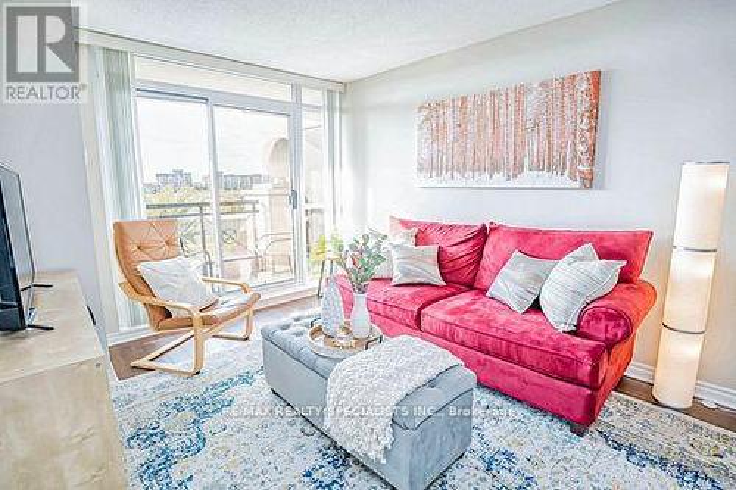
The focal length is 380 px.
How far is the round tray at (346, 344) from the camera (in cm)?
198.0
